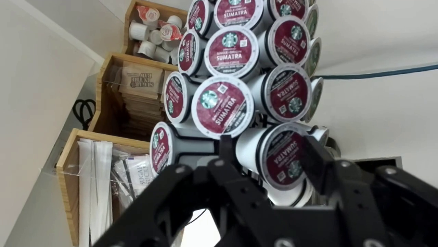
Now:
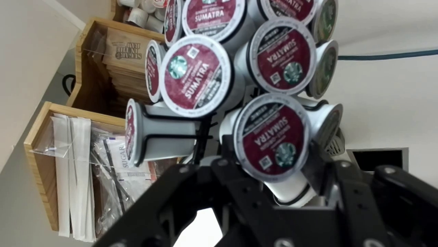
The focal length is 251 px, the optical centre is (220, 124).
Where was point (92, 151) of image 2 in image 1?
[112, 170]
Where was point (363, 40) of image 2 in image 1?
[349, 62]
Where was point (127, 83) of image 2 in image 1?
[139, 108]
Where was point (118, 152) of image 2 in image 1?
[136, 170]
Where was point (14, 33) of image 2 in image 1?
[41, 69]
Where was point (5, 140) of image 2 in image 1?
[34, 164]
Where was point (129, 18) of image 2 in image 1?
[139, 50]
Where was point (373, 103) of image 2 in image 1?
[364, 116]
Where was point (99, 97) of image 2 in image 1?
[114, 121]
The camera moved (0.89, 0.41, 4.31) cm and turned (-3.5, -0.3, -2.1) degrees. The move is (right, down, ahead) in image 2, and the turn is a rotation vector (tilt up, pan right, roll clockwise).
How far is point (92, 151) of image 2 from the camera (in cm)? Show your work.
In image 1: (112, 170)
Lens distortion: small
Without the rotation = (112, 170) rotated by (3.5, 0.3, 2.1) degrees = (113, 150)
Parallax in x = 113 − 92 = 21 px
Pixels from centre = 113 − 220 = -107 px
Depth = (focal length × move right − pixels from centre × move ahead) / parallax = (251 × 0.89 − (-107) × 4.31) / 21 = (223.39 − (-461.17)) / 21 = 684.56 / 21 = 32.6 cm
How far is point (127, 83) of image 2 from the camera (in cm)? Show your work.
In image 1: (139, 108)
Lens distortion: small
Without the rotation = (139, 108) rotated by (3.5, 0.3, 2.1) degrees = (141, 90)
Parallax in x = 141 − 127 = 14 px
Pixels from centre = 141 − 220 = -79 px
Depth = (focal length × move right − pixels from centre × move ahead) / parallax = (251 × 0.89 − (-79) × 4.31) / 14 = (223.39 − (-340.49)) / 14 = 563.88 / 14 = 40.3 cm
